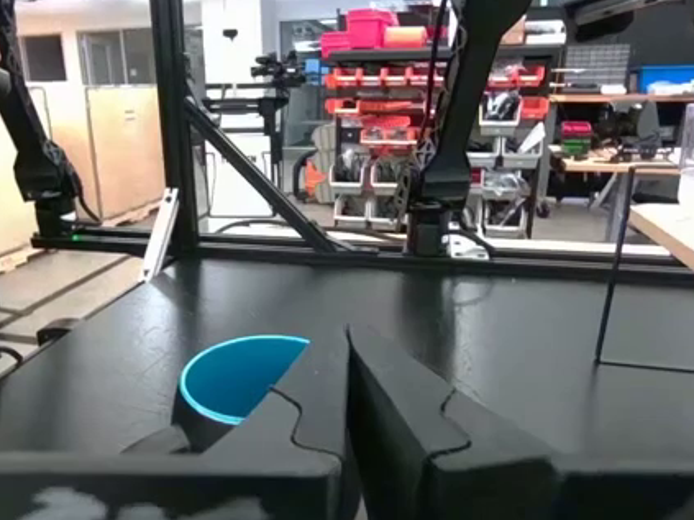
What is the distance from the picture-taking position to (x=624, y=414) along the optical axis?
43.6 cm

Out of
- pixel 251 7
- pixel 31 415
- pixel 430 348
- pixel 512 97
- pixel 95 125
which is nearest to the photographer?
pixel 31 415

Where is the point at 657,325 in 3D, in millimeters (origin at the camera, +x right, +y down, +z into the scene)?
(320, 68, 586)

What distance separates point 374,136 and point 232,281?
1.95 m

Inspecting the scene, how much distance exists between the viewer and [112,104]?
130.98 inches

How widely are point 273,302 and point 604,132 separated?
2.74 m

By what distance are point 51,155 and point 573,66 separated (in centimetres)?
361.3

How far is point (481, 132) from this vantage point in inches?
89.74

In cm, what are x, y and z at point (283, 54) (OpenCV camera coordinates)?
(-46.9, -148.5, 379.1)

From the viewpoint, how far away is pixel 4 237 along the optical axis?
2.86 m

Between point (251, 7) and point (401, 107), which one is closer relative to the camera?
point (401, 107)

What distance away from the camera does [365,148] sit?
8.371 feet

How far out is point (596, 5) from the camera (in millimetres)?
320

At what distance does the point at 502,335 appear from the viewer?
22.04 inches

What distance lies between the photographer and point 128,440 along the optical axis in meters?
0.39

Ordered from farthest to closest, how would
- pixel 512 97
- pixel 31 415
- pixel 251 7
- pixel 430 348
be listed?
pixel 251 7, pixel 512 97, pixel 430 348, pixel 31 415

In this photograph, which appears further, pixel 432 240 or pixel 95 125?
pixel 95 125

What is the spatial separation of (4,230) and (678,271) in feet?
10.56

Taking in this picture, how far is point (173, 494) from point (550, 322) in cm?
59.9

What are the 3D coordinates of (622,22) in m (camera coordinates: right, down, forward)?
(0.162, -0.141, 0.329)

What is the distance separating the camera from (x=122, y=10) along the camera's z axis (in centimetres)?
353.6

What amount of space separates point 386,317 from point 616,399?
23.2cm
